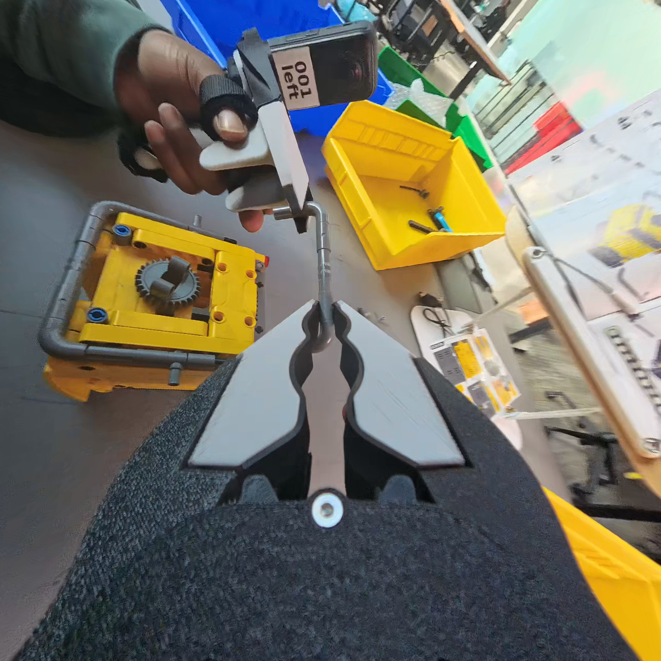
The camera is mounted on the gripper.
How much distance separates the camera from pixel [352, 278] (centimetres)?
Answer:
Approximately 37.6 cm
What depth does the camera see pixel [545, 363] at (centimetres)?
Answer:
Approximately 224.6 cm
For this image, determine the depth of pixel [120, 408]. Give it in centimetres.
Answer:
Approximately 19.1 cm
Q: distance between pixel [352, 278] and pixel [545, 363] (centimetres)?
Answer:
Approximately 255.8 cm
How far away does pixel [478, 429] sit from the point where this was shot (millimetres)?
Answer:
Approximately 71 mm
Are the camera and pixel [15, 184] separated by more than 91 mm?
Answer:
Yes
